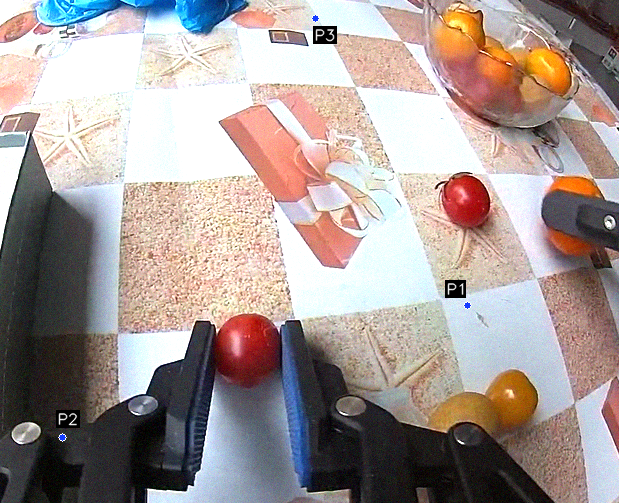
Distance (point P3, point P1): 22.4 cm
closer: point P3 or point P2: point P2
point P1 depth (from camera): 15.5 cm
